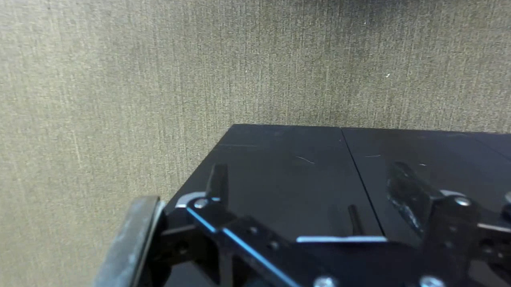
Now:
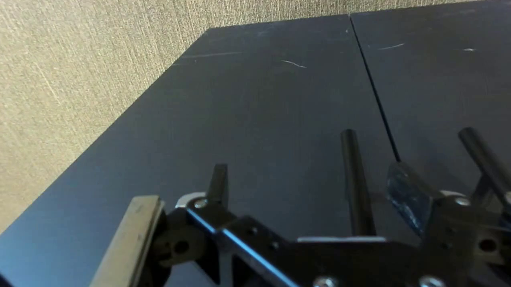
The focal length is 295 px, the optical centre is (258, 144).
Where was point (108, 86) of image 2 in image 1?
[131, 157]
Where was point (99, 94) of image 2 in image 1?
[120, 163]
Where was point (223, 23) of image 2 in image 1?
[241, 120]
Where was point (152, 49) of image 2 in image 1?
[179, 132]
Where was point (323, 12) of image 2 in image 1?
[320, 122]
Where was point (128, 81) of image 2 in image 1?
[151, 155]
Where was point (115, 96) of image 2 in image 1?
[135, 167]
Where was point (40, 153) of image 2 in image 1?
[41, 211]
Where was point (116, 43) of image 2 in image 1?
[150, 123]
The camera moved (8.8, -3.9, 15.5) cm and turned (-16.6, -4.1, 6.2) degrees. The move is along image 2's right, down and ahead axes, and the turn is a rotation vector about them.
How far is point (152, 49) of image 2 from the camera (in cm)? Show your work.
Match in image 1: (179, 132)
Lens distortion: small
With the camera's turn undone = (179, 132) rotated by (16.6, 4.1, -6.2) degrees = (192, 52)
Shift in x = 192 - 152 = 40 px
Pixels from centre = 192 - 258 = -66 px
Depth = (focal length * move right - pixels from centre * move ahead) / shift = (295 * 8.8 - (-66) * 15.5) / 40 = (2596 - (-1023)) / 40 = 3619 / 40 = 90.5 cm
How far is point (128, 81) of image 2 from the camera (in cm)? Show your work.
Match in image 1: (151, 155)
Lens distortion: small
With the camera's turn undone = (151, 155) rotated by (16.6, 4.1, -6.2) degrees = (169, 79)
Shift in x = 169 - 128 = 41 px
Pixels from centre = 169 - 258 = -89 px
Depth = (focal length * move right - pixels from centre * move ahead) / shift = (295 * 8.8 - (-89) * 15.5) / 41 = (2596 - (-1379.5)) / 41 = 3975.5 / 41 = 97.0 cm
